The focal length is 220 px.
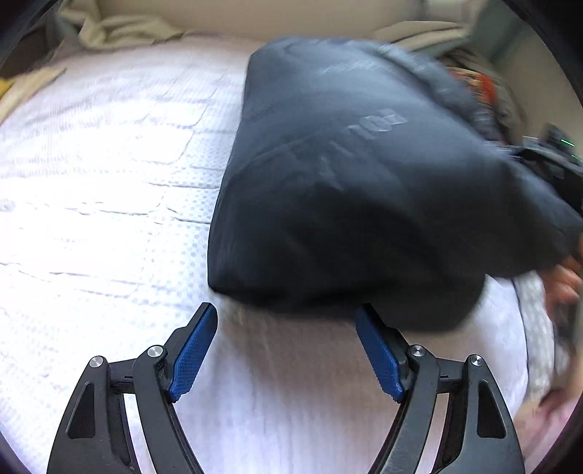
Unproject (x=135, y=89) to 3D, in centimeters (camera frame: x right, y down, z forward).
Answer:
(-24.1, -25.5, 23.3)

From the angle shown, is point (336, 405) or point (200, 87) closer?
point (336, 405)

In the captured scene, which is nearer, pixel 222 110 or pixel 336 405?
pixel 336 405

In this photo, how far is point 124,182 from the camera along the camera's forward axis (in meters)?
0.17

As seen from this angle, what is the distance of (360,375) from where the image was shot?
0.455 feet

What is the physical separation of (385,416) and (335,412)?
0.154 ft

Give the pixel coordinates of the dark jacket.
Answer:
[364, 189]

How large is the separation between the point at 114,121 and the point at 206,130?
136 mm

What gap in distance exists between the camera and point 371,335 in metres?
0.09

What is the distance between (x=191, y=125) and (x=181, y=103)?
0.06 meters

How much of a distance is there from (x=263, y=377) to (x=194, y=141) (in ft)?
0.78

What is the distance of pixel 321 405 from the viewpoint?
121 mm

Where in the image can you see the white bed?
[109, 204]

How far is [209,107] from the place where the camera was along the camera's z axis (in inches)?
10.08

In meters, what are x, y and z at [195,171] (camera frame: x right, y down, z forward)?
(-0.087, -0.075, 0.197)

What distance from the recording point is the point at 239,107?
0.903 feet

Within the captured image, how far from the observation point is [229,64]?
354 mm

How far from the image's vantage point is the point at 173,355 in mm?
69

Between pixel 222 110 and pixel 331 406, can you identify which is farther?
pixel 222 110
